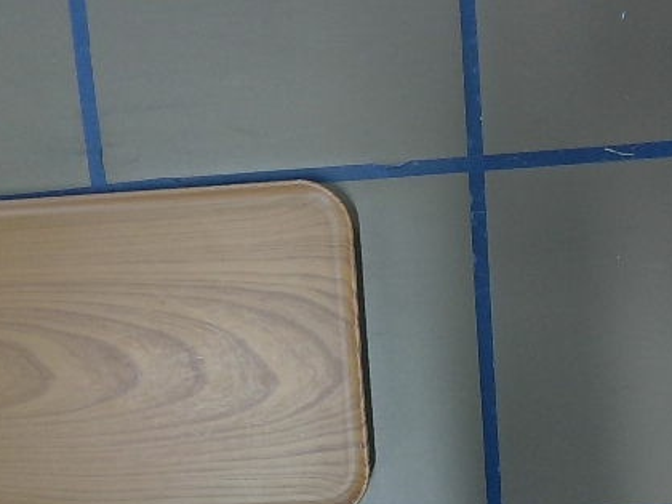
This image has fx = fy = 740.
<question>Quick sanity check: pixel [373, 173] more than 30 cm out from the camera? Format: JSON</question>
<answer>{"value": true}</answer>
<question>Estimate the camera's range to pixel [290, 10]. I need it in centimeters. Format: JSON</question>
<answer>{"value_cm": 47.5}</answer>
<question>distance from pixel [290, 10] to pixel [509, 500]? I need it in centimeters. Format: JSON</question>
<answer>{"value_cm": 35.1}</answer>
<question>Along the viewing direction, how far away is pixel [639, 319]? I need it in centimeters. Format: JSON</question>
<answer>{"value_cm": 47.3}</answer>
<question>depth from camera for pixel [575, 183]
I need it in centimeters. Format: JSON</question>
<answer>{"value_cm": 47.0}</answer>
